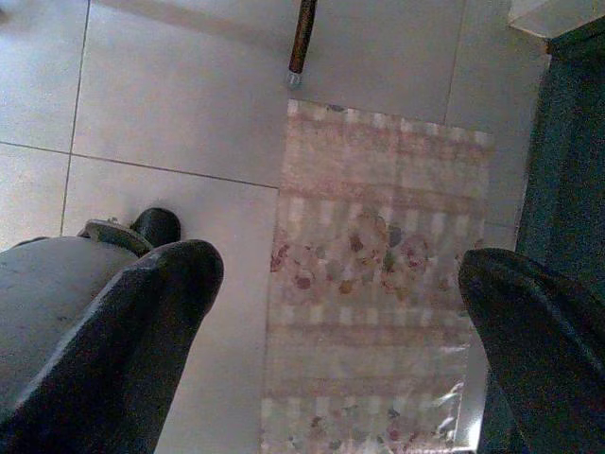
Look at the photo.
[request] what is distance of the spot at <506, 386> to the camera
No need to be exact. Don't use digits.
[reply] Eight centimetres
[request] What's the straight distance from the spot at <362, 199> over to the spot at <142, 293>? No need to be exact. Don't use digits.
[reply] Sixty centimetres
[request] How far off is the spot at <531, 50> from whoever took this picture? No need to be exact. Don't use digits.
[reply] Seventy-one centimetres
[request] So which is further, the spot at <43, 101> or the spot at <118, 323>?
[reply] The spot at <43, 101>
[request] Compared with the spot at <142, 293>, is the spot at <362, 199> farther from the camera? Write 1 for yes and 0 for no.
[reply] 1
[request] Can you estimate how far the spot at <118, 323> is from the spot at <506, 386>? No need to be exact. Don't use digits.
[reply] Eight centimetres
